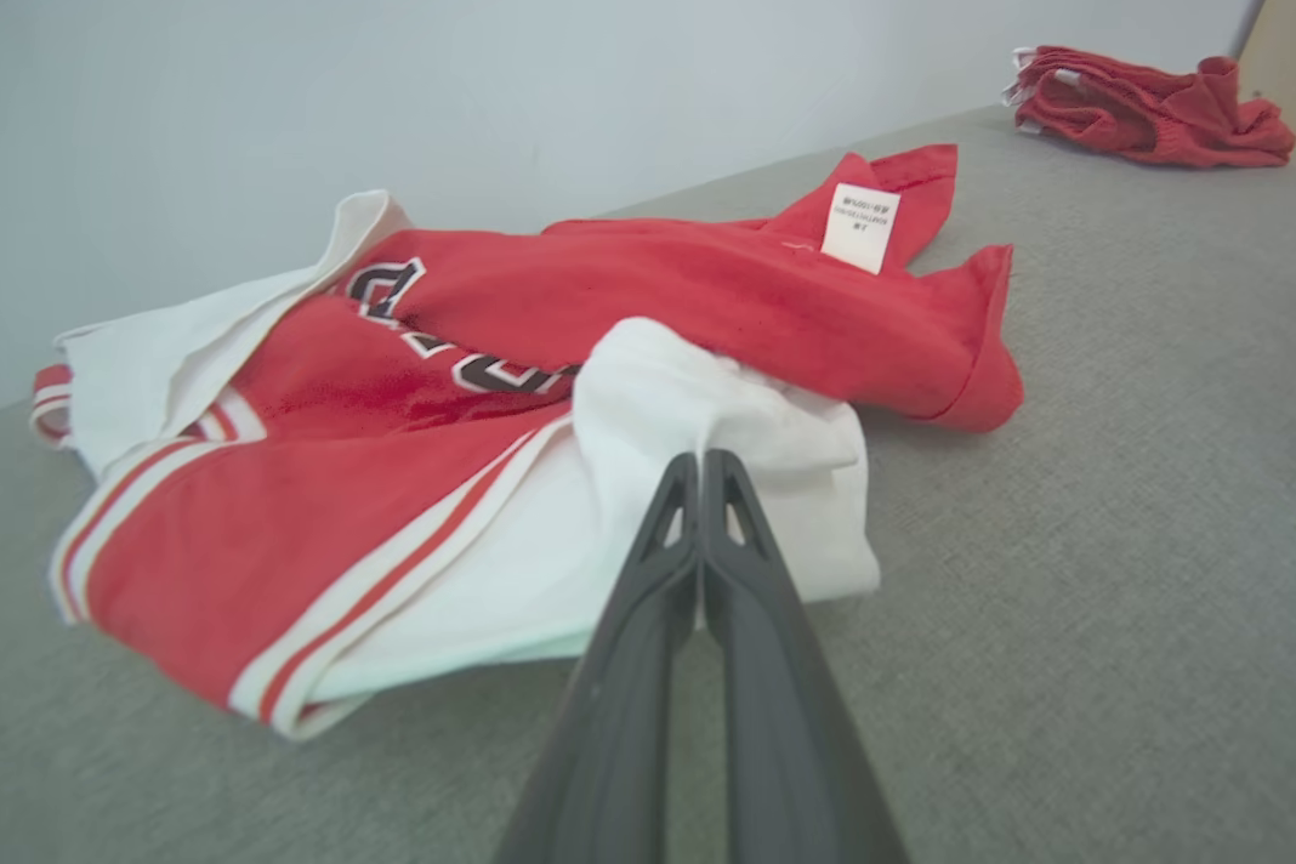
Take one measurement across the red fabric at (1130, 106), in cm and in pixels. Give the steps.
Physical span: about 16.2 cm
Opposite edges: (1024, 100), (1279, 116)
Span in pixels = sqrt((1279 - 1024)^2 + (116 - 100)^2) = 256 px
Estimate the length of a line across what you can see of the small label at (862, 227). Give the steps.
Physical span: about 2.5 cm
Opposite edges: (828, 218), (889, 235)
Span in pixels = sqrt((889 - 828)^2 + (235 - 218)^2) = 63 px
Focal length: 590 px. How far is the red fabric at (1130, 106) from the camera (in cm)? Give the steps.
Depth = focal length * physical span / span in pixels = 590 * 16.2 / 256 = 37.3 cm
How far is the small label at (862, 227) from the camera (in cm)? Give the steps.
Depth = focal length * physical span / span in pixels = 590 * 2.5 / 63 = 23.4 cm
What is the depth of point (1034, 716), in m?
0.140
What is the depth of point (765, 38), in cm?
52.9
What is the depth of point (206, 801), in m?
0.122
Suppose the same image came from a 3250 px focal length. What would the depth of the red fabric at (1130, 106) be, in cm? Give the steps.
Depth = focal length * physical span / span in pixels = 3250 * 16.2 / 256 = 205.7 cm
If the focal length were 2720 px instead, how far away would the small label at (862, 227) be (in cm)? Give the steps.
Depth = focal length * physical span / span in pixels = 2720 * 2.5 / 63 = 107.9 cm
